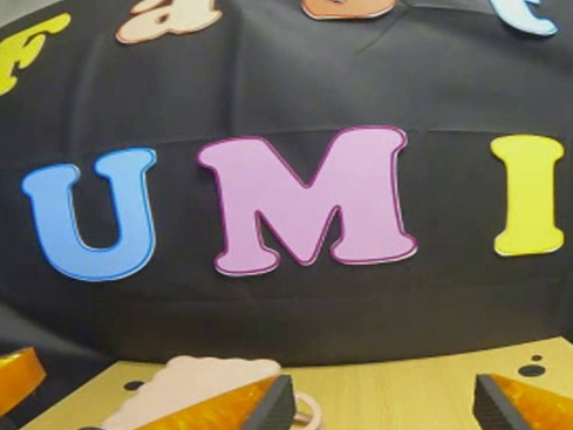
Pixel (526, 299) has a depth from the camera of 58.9 centimeters.
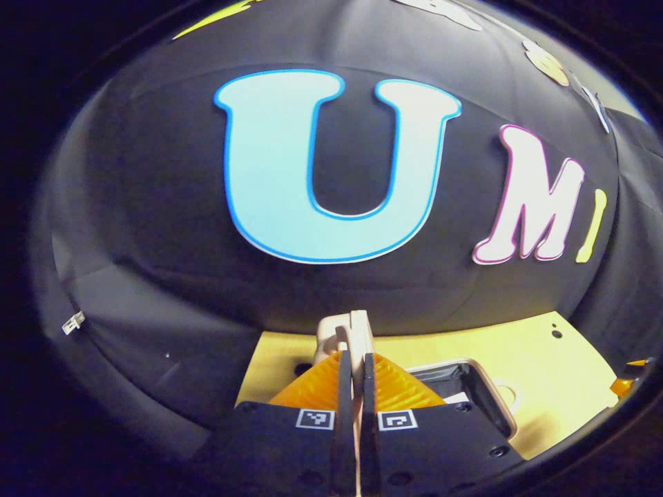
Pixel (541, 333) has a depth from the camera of 46.2 centimeters.
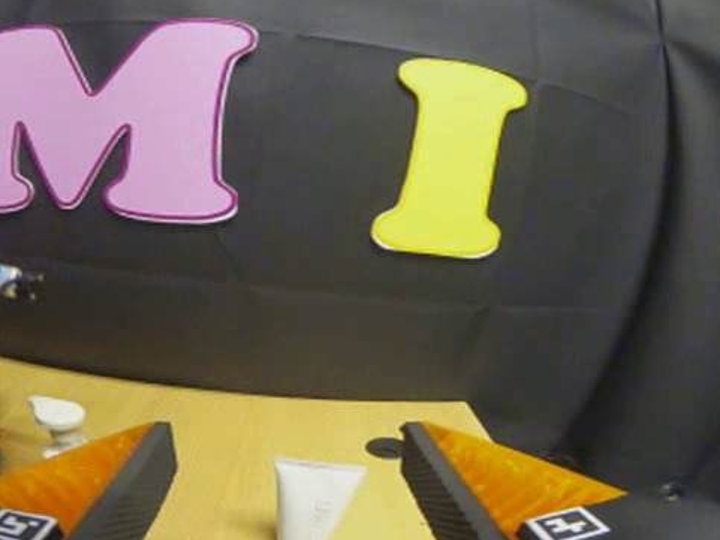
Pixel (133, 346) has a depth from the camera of 52.3 centimeters.
